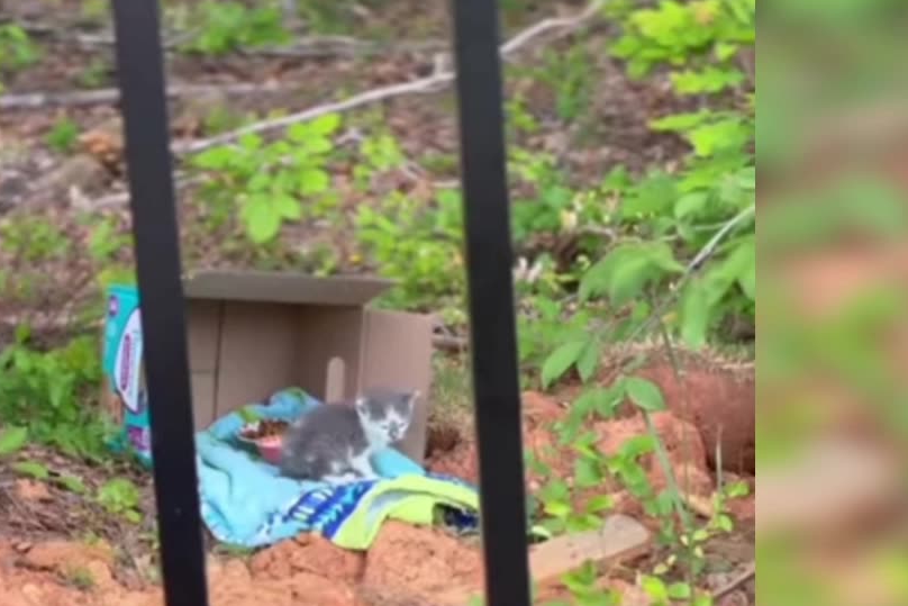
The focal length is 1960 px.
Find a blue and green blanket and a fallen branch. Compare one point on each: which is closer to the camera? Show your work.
Blue and green blanket: pixel (311, 504), depth ≈ 287.5 cm
Fallen branch: pixel (115, 93), depth ≈ 346.0 cm
Compare the depths: 287.5 < 346.0
Answer: blue and green blanket
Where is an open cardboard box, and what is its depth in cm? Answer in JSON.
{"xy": [299, 343], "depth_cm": 330.1}
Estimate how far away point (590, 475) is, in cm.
273.5
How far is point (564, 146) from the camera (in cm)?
335.4
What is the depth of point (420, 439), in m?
3.118
